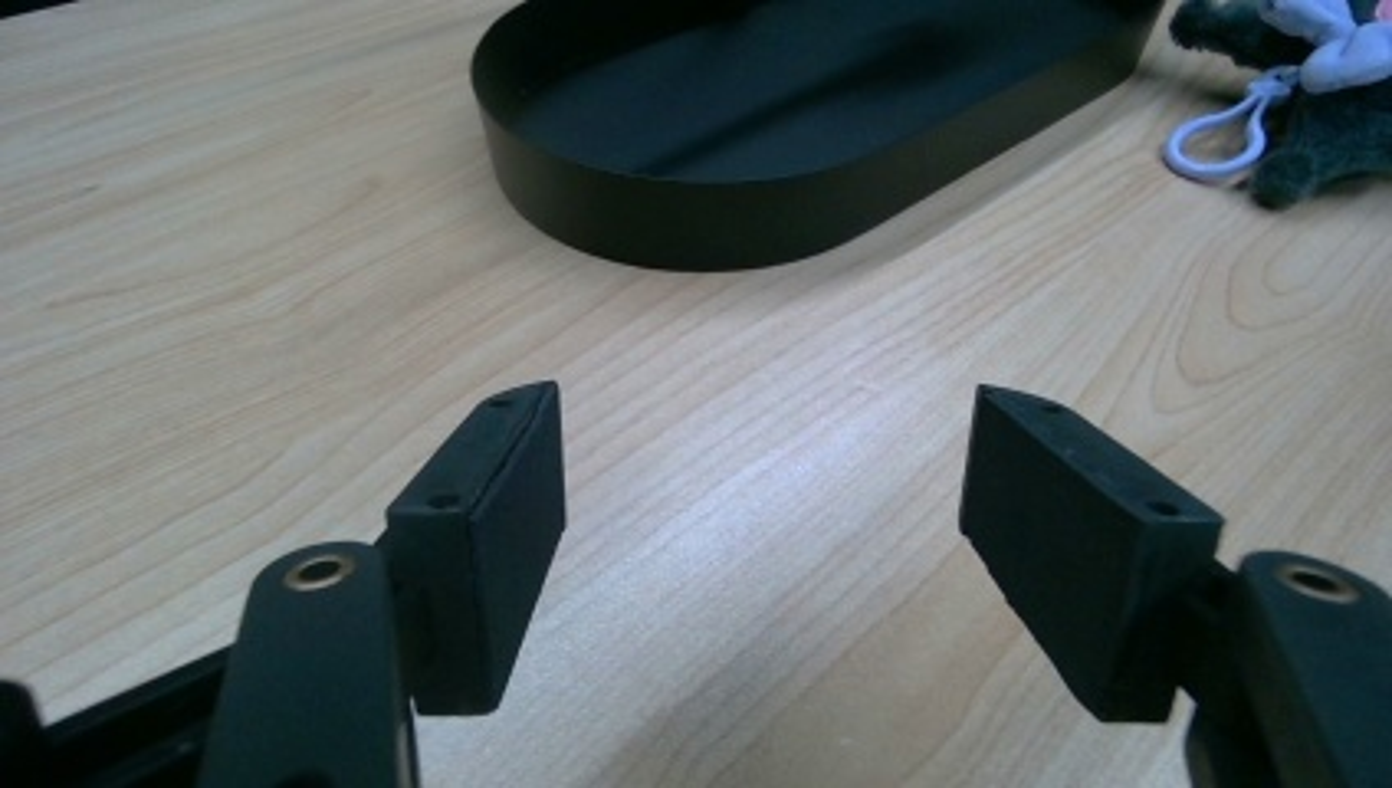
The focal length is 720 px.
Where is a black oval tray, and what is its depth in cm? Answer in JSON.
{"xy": [717, 132], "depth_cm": 25.3}
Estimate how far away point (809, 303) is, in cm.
20.0
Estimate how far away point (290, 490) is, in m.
0.162
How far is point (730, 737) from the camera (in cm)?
12.8
